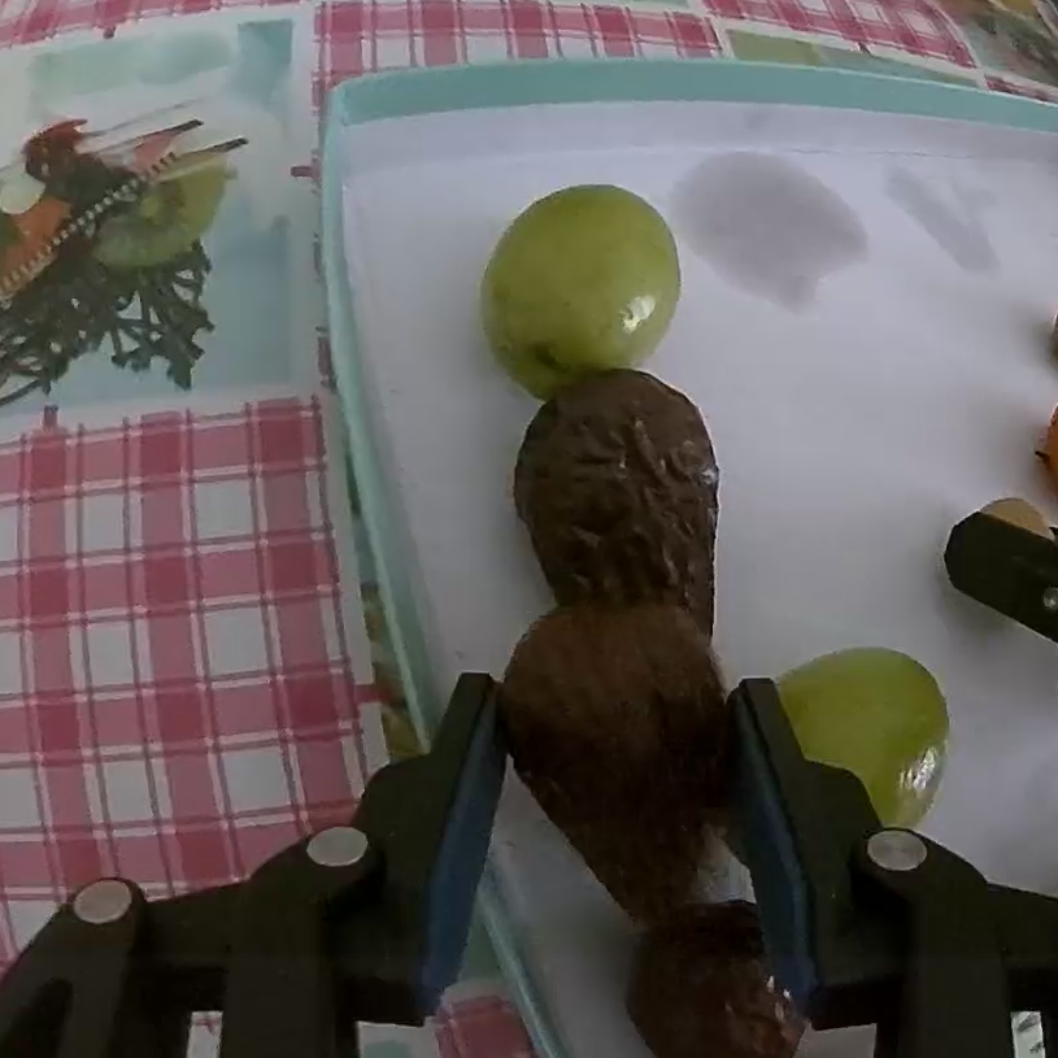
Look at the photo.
[request] From this photo, how wide is the green fruit, in inches? Reply in plain English.
[reply] About 1.6in, judging by the image.
[request] What's the depth of the dark brown avocado in this frame, in inches? Reply in plain English.
[reply] Its depth is about 4.1in.
